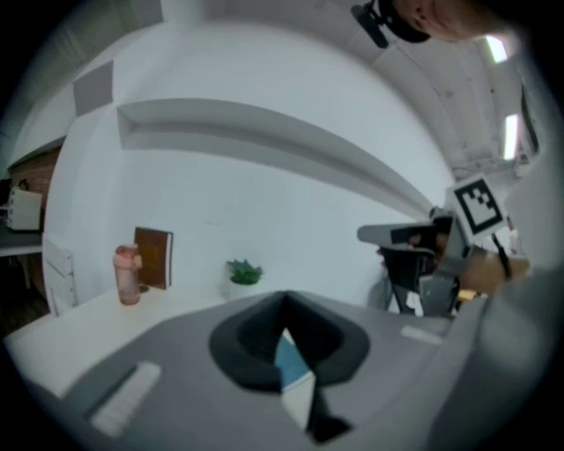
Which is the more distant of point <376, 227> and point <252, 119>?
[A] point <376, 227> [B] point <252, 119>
B
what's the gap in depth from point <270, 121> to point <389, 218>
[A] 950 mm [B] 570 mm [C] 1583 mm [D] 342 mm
D
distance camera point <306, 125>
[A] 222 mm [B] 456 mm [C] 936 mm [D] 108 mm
B
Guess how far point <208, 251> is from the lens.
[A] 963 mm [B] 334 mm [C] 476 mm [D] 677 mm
C
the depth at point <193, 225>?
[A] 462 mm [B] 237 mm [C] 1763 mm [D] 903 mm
A
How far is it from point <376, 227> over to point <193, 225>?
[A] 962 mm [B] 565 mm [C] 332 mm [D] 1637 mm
B
